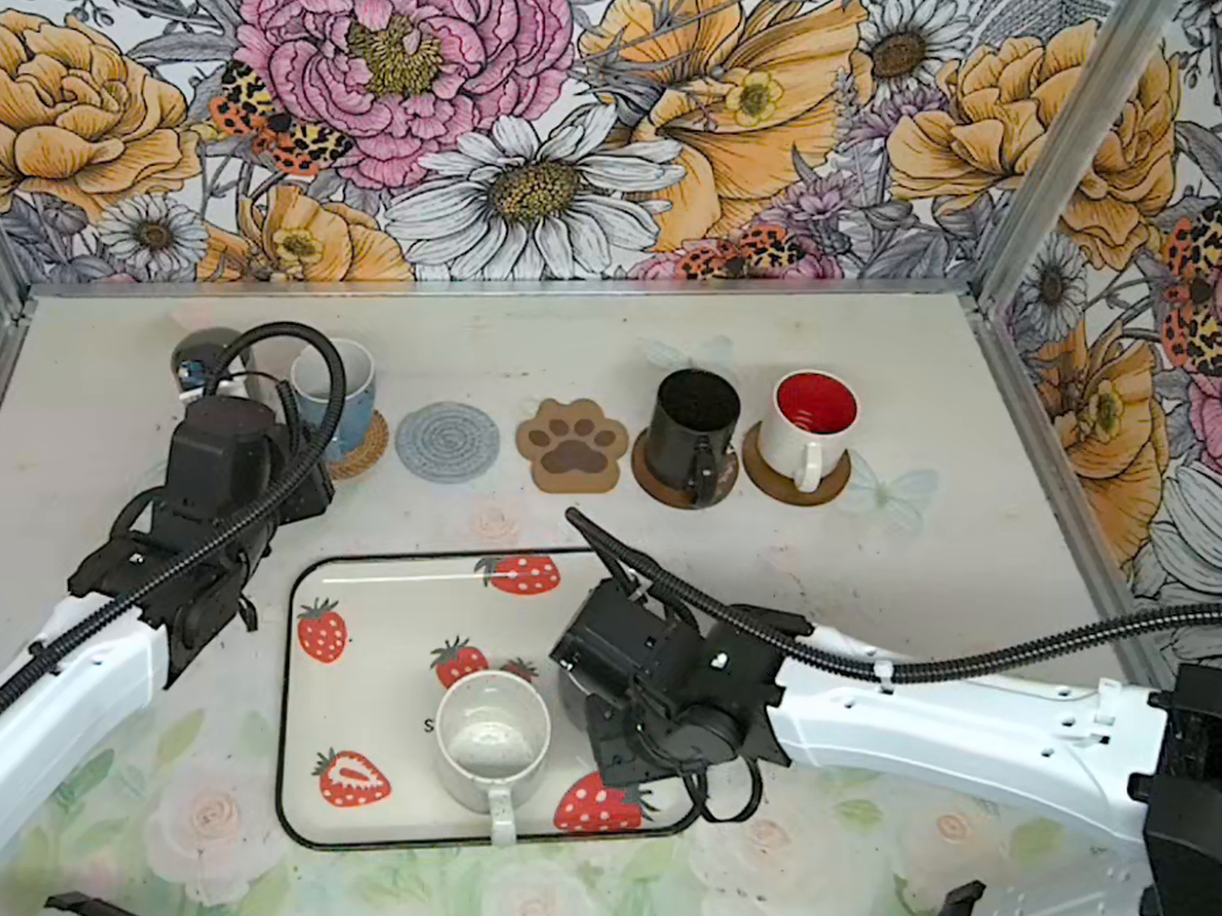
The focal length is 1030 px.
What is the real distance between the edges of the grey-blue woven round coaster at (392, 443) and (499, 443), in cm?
11.4
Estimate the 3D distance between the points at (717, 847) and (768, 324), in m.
0.625
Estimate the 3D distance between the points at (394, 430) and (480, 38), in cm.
41.4
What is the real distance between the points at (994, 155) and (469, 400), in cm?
64.8
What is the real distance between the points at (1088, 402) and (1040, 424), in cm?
7.7
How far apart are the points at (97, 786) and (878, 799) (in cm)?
65.4
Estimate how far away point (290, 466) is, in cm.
75.8
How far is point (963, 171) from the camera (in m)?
1.168
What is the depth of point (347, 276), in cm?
128.8
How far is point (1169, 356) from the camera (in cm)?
98.7
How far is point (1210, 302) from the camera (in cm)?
93.1
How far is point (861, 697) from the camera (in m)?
0.538
